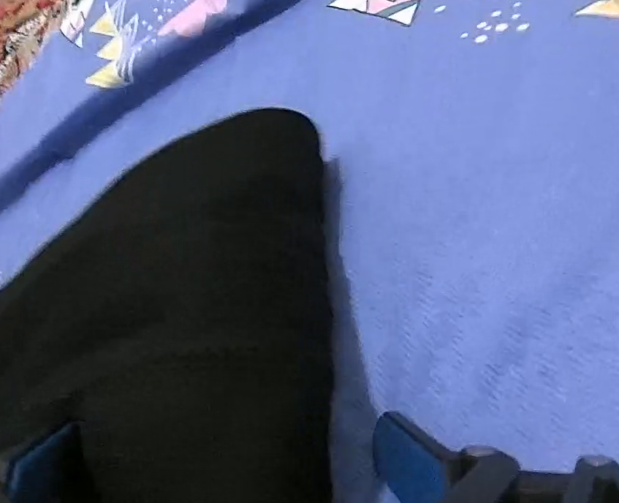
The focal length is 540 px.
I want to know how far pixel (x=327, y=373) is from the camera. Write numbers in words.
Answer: fourteen centimetres
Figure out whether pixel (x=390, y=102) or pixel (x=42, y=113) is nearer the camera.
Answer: pixel (x=390, y=102)
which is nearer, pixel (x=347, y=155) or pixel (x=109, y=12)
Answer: pixel (x=347, y=155)
